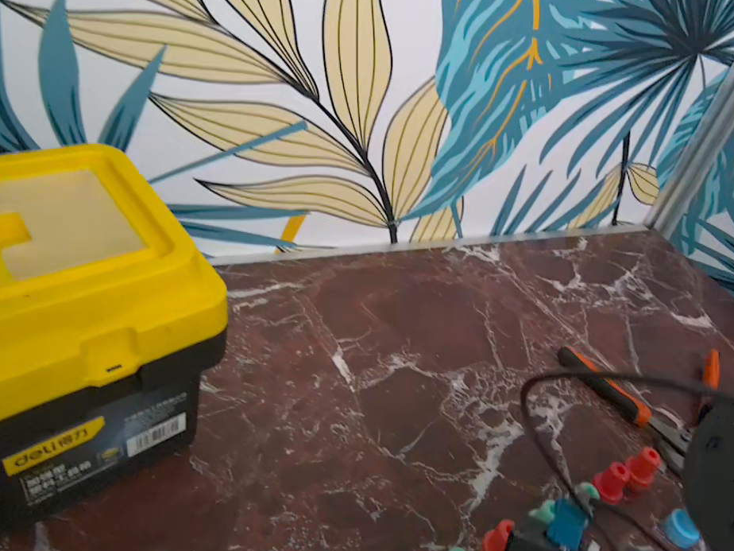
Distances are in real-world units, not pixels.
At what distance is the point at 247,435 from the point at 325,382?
8.9 centimetres

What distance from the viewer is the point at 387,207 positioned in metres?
0.70

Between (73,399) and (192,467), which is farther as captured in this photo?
(192,467)

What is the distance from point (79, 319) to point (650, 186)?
0.90 m

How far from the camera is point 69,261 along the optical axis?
0.31 m

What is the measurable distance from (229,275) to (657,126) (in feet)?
2.23

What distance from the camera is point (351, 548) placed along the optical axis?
402 millimetres

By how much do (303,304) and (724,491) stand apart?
1.502 feet

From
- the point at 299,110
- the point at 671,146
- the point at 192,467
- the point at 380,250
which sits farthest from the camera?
the point at 671,146

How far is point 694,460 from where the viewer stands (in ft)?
0.59

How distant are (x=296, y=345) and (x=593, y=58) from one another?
1.704 ft

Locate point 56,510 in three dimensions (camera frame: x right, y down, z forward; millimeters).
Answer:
(-208, 147, 372)

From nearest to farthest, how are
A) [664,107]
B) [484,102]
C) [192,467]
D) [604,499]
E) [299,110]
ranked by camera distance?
[192,467]
[604,499]
[299,110]
[484,102]
[664,107]

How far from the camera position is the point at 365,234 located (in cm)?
71.2

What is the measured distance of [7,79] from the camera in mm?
459

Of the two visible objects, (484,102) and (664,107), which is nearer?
(484,102)

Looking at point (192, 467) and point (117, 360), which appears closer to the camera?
point (117, 360)

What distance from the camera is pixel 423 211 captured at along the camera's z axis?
727 millimetres

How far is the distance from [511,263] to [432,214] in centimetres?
12.6

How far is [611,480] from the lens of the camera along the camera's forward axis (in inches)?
17.96

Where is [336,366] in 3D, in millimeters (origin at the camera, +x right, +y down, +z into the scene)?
(-29, 84, 529)

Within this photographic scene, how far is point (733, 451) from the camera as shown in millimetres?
168

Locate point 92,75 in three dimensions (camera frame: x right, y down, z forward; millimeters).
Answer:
(-240, -165, 480)
